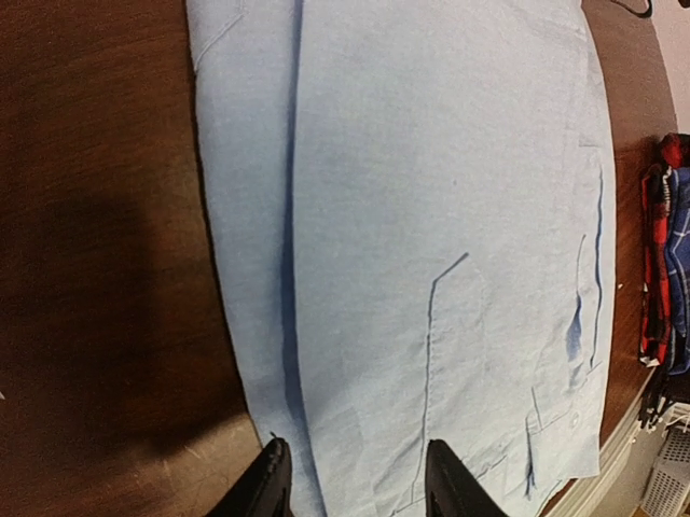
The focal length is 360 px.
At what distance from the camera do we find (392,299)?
0.121m

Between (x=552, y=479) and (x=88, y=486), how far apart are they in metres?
0.288

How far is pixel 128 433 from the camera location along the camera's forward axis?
0.091 m

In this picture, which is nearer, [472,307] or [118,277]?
[118,277]

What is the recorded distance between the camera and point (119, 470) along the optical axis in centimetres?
8.9

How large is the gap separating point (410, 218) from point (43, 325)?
12.1 centimetres

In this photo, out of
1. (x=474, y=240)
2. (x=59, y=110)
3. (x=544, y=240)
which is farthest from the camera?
(x=544, y=240)

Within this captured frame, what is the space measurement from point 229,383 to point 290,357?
0.88 inches

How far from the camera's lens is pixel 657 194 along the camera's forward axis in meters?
0.254

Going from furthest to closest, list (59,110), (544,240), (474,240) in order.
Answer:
1. (544,240)
2. (474,240)
3. (59,110)

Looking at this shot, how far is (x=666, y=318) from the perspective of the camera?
0.268 m

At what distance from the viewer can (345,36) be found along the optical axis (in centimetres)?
10.1

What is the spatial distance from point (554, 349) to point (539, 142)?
0.111m

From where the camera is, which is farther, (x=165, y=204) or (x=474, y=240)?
(x=474, y=240)

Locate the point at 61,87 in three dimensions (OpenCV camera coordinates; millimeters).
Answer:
(-84, -52, 72)

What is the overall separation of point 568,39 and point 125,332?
10.91 inches

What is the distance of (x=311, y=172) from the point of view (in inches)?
4.06

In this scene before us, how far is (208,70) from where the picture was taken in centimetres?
8.6

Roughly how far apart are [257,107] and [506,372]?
0.152 metres

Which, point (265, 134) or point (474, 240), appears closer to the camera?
point (265, 134)

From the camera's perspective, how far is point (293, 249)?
0.341ft

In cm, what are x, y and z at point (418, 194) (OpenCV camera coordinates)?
(2.2, -2.6, 12.1)

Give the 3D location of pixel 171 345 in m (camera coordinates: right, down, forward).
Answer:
(-0.054, 0.023, 0.097)
